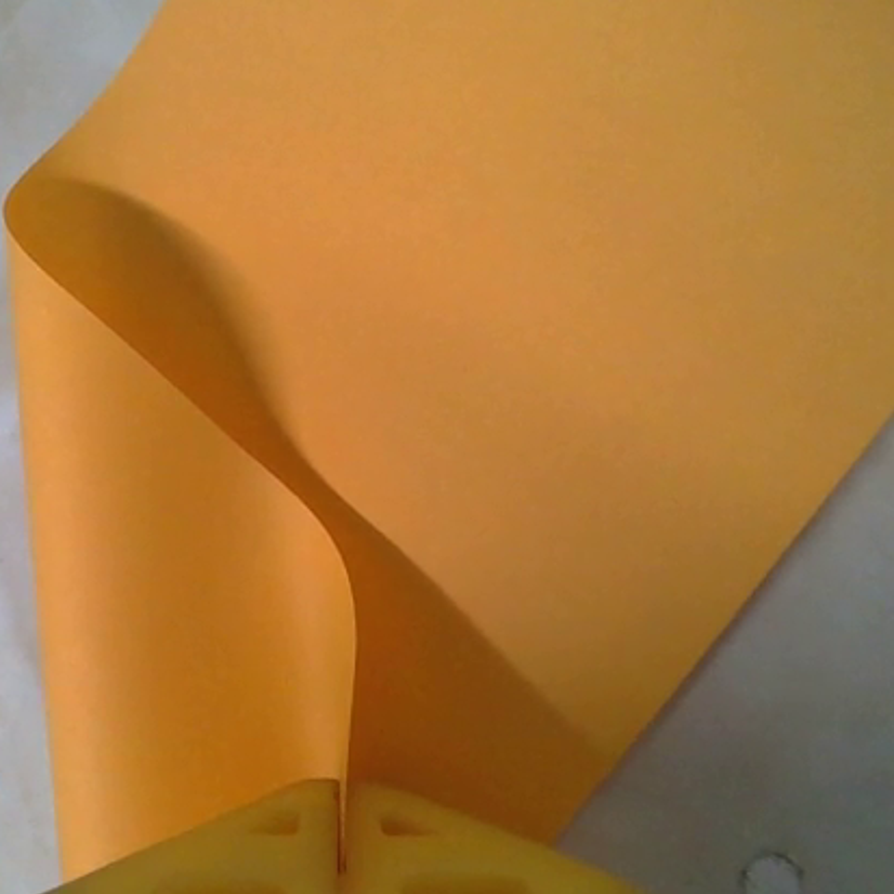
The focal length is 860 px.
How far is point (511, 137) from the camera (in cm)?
8.8
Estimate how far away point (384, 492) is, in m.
0.092
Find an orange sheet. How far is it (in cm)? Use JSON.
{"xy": [468, 312], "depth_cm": 8.9}
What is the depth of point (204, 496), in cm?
9.8
